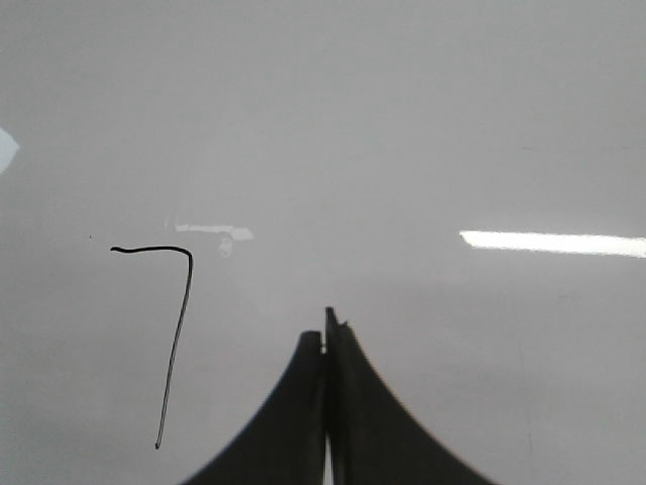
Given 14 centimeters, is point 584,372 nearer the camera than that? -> no
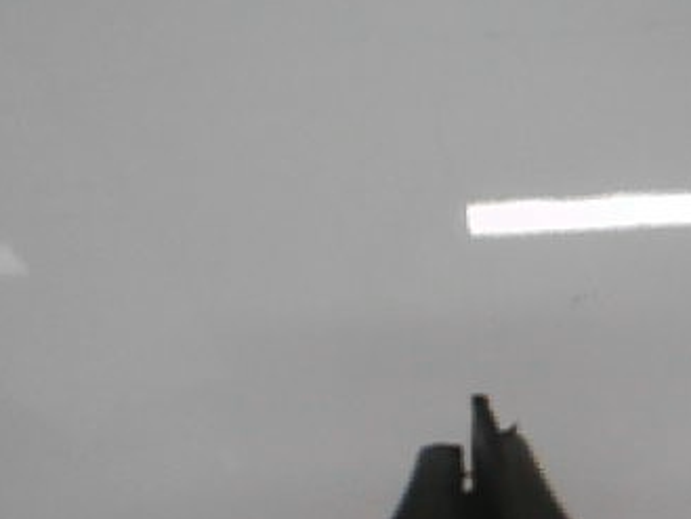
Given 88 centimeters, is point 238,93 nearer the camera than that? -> yes
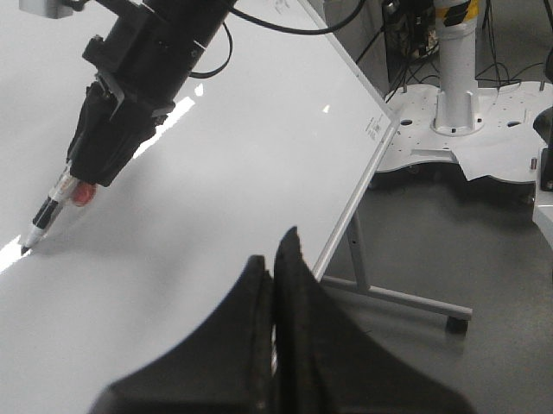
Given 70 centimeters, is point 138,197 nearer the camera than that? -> yes
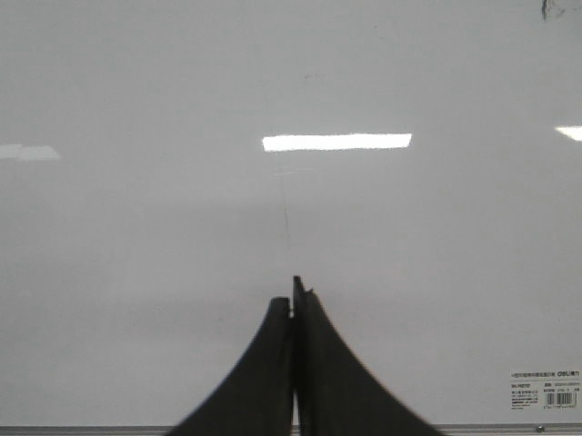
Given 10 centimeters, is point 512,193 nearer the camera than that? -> no
